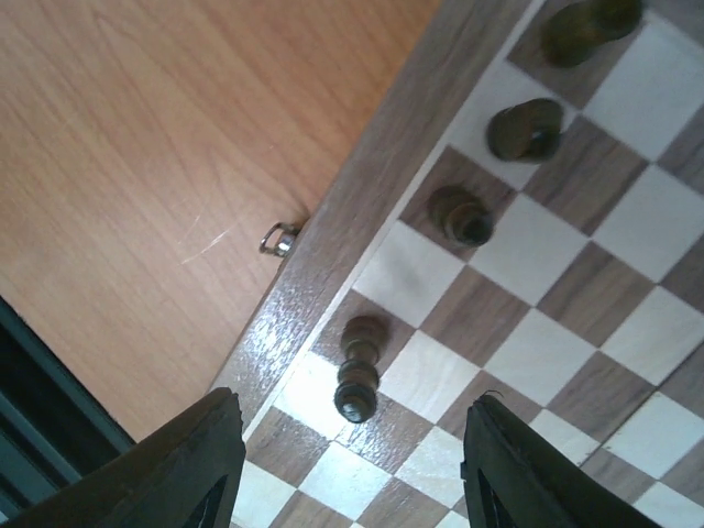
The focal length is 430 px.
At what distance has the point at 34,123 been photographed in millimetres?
176

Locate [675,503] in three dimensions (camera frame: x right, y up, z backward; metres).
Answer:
(0.131, -0.098, -0.174)

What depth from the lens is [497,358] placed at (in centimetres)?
16.3

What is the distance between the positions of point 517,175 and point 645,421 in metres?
0.110

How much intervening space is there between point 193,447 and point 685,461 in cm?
19.2

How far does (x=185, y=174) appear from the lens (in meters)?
0.178

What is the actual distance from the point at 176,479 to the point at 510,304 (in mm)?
127

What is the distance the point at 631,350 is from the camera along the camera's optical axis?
0.158 m

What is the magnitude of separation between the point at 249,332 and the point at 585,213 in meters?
0.130

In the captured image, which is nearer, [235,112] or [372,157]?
[372,157]

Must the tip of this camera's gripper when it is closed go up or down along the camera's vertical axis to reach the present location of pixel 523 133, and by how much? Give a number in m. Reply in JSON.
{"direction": "up", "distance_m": 0.067}

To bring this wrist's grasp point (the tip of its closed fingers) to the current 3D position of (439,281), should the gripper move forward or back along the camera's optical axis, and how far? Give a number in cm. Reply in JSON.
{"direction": "forward", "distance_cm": 6.1}

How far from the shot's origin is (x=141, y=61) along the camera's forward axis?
16.7 cm

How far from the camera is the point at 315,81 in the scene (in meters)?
0.165

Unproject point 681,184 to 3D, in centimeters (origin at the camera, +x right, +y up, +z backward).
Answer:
(10.9, 2.6, -14.1)

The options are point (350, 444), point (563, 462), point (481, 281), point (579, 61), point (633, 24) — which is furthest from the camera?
point (350, 444)

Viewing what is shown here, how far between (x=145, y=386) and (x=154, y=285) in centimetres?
5.3

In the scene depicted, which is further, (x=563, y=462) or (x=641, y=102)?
(x=641, y=102)

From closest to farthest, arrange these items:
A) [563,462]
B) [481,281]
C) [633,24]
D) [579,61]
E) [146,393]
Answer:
[563,462] → [633,24] → [579,61] → [481,281] → [146,393]

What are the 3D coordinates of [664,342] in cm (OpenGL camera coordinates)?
(11.4, -2.9, -15.6)

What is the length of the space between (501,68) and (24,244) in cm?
20.8

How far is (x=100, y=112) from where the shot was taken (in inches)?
6.81

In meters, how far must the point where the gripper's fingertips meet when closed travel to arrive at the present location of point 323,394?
0.081

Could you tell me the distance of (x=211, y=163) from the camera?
6.92 inches

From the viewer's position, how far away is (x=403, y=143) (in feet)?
0.476

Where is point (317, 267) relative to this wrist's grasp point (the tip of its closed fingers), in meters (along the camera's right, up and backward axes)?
(-0.014, 0.032, -0.064)

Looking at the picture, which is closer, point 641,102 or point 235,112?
point 641,102
